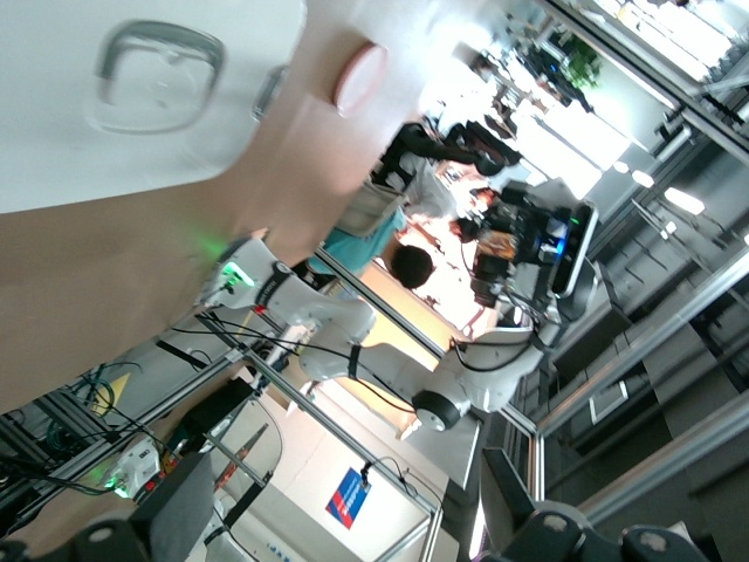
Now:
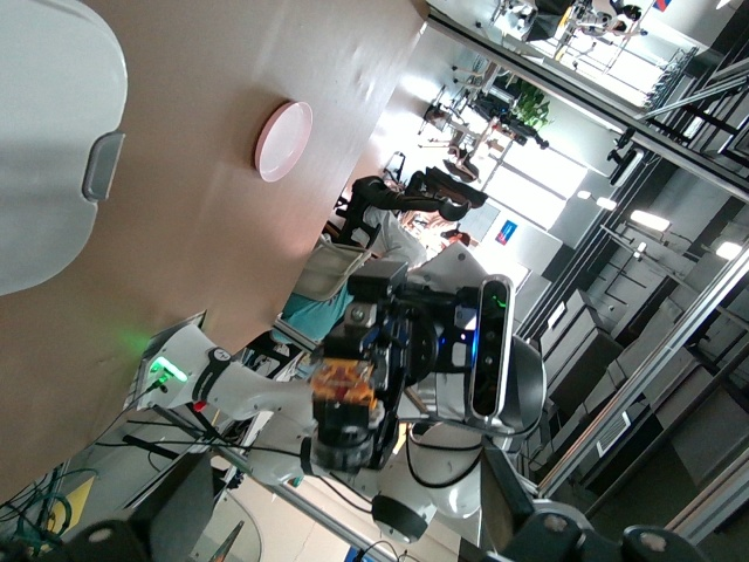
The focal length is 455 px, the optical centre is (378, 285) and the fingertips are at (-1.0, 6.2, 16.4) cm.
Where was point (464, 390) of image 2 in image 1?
[538, 280]
